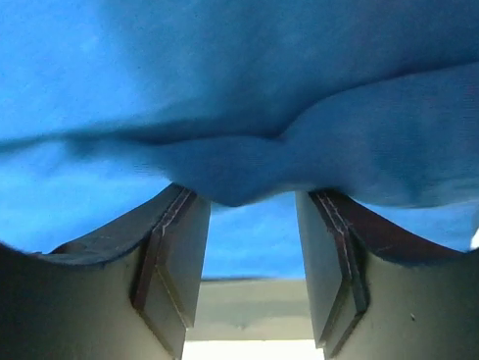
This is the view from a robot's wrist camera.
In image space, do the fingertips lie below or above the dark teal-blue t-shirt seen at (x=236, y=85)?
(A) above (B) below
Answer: (B) below
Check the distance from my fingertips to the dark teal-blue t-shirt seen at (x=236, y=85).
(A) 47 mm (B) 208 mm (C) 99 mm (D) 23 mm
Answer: (A) 47 mm
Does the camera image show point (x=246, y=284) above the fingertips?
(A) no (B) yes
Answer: (A) no
